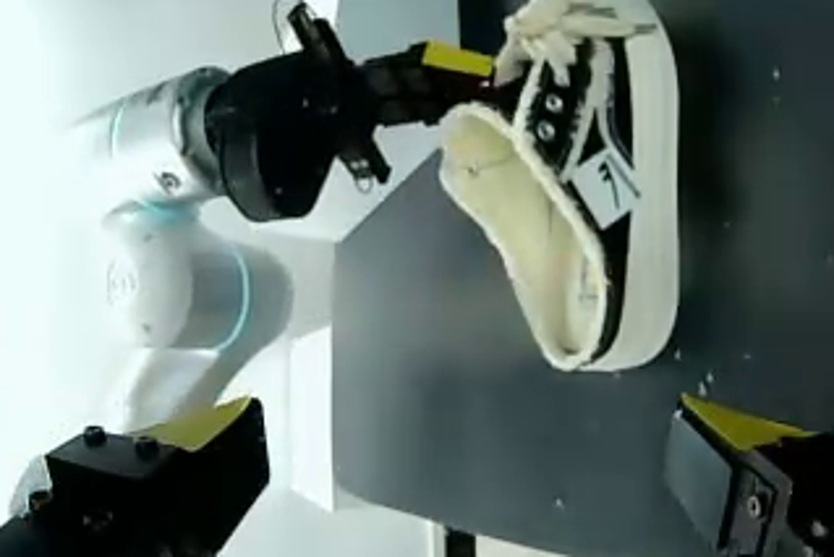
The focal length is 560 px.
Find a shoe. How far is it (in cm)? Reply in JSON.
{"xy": [558, 163], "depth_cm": 27.0}
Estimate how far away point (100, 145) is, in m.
0.355
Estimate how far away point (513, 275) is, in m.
0.314
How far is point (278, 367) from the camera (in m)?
1.542
